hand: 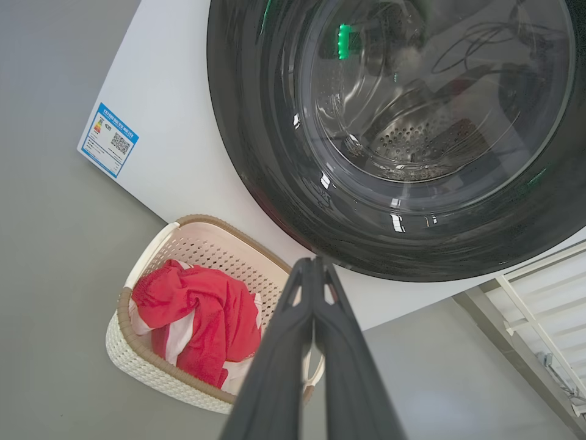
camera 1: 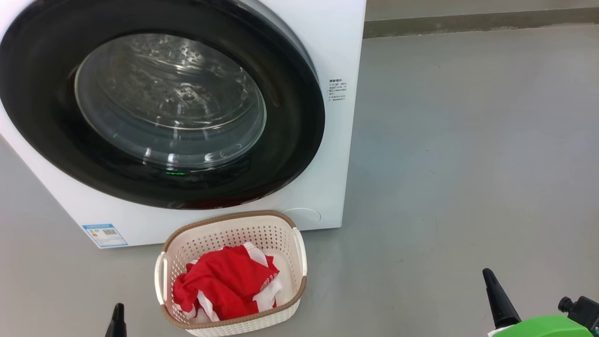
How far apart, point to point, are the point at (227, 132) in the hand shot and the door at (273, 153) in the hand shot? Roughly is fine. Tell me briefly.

Looks like 6cm.

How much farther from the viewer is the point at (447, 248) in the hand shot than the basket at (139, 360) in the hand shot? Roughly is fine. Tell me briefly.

by 5cm

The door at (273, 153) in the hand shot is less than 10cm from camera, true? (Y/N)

N.

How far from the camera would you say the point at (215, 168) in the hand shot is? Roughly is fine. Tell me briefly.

Looks like 43cm.

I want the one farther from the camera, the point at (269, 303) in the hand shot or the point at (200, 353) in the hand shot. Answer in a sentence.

The point at (269, 303) in the hand shot, it's more distant.

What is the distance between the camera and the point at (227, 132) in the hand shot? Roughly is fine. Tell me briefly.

Somewhere near 36cm.

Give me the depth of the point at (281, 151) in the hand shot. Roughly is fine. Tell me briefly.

Close to 36cm.

